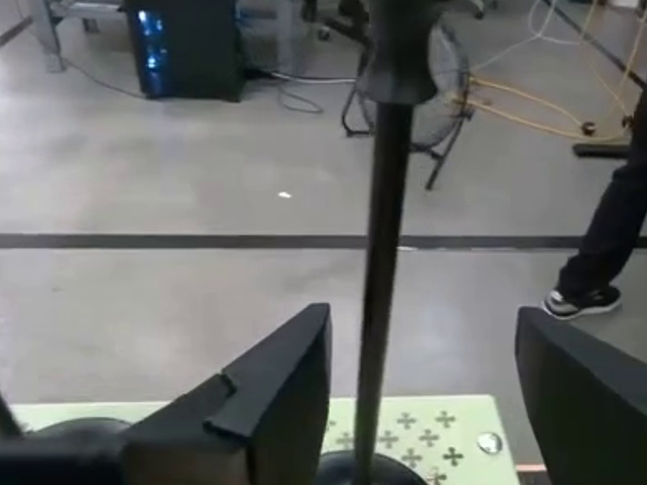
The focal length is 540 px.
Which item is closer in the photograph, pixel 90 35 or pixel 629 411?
pixel 629 411

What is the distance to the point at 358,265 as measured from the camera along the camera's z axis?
1.75 metres

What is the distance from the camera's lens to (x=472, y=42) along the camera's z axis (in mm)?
3424

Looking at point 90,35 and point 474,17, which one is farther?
point 474,17

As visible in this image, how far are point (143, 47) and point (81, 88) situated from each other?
1.357ft

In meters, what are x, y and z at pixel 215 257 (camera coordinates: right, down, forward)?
(-0.338, 0.047, 1.768)

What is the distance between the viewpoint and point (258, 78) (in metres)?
2.85

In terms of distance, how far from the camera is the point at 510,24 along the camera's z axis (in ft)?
12.20

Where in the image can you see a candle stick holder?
[381,275]

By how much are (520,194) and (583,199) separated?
0.837ft

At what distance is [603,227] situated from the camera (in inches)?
55.02

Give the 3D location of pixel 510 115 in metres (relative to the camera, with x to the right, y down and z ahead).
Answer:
(0.947, -0.646, 2.636)

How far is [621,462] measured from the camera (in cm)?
6.6

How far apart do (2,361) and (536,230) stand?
1.69 meters

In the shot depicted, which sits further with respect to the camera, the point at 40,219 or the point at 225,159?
the point at 225,159

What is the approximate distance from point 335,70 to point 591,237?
1920 millimetres

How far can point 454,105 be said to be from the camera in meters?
1.95

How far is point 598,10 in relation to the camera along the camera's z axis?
4.06m
